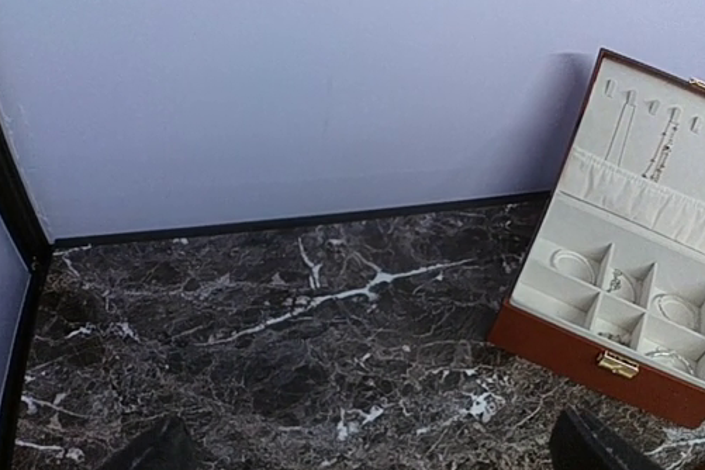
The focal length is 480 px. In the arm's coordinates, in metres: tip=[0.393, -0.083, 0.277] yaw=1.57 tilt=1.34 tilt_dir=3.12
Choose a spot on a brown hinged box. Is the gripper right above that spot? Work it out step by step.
Brown hinged box: at (618, 300)
Going straight down, the gripper lands: below the picture
Error right in the picture ≈ 0.263 m
Error up in the picture ≈ 0.230 m
Picture right, in the arm's axes = (cos(yaw), sin(yaw)) = (cos(1.57), sin(1.57)) = (0.001, 1.000)
Picture up, in the arm's axes = (-sin(yaw), cos(yaw)) = (-1.000, 0.001)
Move = error right × picture right + error up × picture up = 0.263 × (0.001, 1.000) + 0.230 × (-1.000, 0.001) = (-0.230, 0.263) m
New position = tip + move = (0.393, -0.083) + (-0.230, 0.263) = (0.163, 0.180) m
Distance to move = √((-0.230)² + 0.263²) = 0.349 m
Lined up (within 0.02 m)? 0.349 ≥ 0.02, so no
